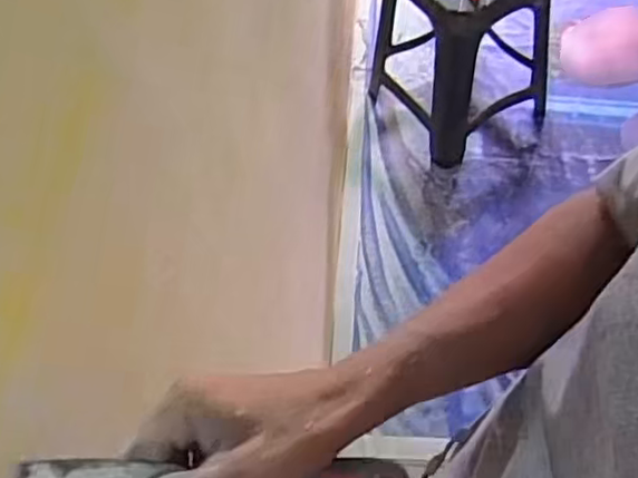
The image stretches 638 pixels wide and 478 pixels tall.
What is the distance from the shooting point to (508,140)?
1834 millimetres

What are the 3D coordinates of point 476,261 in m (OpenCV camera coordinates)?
(0.364, 0.051, 1.693)

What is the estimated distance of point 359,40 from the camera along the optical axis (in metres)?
1.991

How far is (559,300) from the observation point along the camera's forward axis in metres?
0.405

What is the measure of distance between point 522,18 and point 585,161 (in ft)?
1.409

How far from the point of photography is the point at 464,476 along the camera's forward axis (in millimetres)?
456

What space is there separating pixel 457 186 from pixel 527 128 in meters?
0.261

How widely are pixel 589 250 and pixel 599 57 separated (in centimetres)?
175.2

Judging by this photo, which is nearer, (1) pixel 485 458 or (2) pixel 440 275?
(1) pixel 485 458

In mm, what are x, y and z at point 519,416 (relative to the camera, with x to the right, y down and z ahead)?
(112, 99, 412)

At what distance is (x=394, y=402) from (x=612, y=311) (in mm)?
136

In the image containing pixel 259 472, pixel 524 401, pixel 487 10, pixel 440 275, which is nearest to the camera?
pixel 259 472

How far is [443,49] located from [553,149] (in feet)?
1.508

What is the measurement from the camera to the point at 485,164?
1.775m

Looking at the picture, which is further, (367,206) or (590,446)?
(367,206)

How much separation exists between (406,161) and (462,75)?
11.93 inches

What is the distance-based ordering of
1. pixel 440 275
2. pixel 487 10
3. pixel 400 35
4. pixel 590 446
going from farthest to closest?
pixel 400 35
pixel 440 275
pixel 487 10
pixel 590 446

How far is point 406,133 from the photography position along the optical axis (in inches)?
72.44

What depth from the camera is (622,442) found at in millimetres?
282

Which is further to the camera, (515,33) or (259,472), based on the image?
(515,33)

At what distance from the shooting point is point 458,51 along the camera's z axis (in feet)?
4.938

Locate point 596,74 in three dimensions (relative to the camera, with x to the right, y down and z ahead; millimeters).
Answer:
(763, -454, 1984)

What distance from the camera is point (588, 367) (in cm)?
32.0
